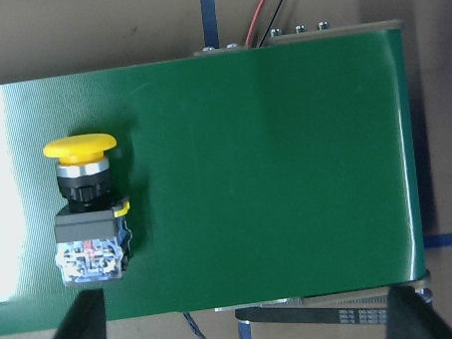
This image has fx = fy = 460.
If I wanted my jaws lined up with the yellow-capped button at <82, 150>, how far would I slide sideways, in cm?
8.3 centimeters left
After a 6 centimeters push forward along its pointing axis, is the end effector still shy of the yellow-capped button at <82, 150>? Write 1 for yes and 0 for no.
1
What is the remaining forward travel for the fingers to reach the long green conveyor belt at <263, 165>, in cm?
11.8 centimeters
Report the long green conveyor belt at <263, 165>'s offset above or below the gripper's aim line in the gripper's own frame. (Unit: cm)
2.4 centimeters up
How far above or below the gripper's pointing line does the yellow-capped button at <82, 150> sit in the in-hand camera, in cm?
3.6 centimeters up
